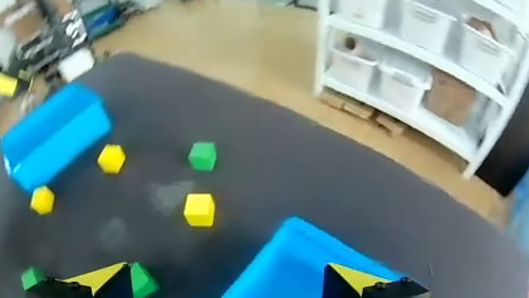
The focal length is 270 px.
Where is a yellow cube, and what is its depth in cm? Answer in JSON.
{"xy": [199, 208], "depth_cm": 32.1}
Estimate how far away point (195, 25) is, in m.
2.73
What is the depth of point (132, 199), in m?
0.38
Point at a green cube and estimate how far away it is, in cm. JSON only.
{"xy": [143, 283], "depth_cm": 26.7}
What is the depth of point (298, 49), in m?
2.08
